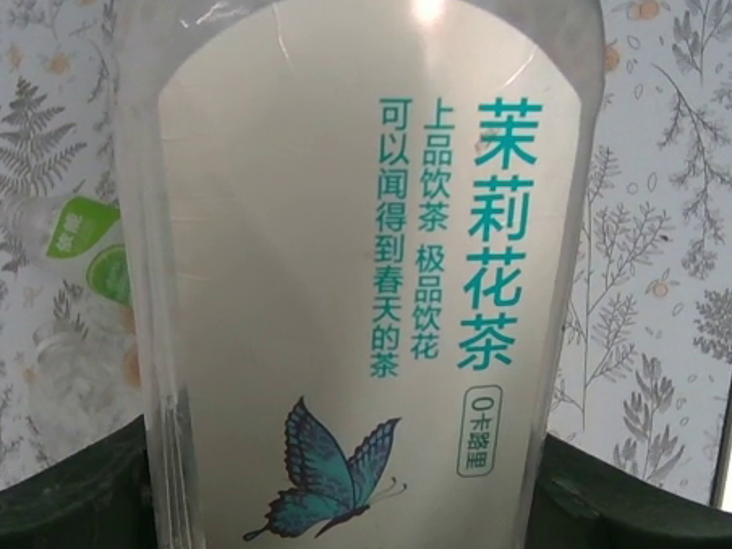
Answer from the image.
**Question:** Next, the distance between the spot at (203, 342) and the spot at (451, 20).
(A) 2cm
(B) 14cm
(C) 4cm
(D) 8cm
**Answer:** C

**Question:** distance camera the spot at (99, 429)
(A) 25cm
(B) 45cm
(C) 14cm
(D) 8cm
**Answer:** B

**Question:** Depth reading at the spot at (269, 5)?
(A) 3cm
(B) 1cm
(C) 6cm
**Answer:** C

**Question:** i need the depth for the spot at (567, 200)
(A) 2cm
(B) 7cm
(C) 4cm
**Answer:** B

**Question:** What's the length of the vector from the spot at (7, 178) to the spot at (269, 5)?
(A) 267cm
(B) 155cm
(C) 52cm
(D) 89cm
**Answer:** C

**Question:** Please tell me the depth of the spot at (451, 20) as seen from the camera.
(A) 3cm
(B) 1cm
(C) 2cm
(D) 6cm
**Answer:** D

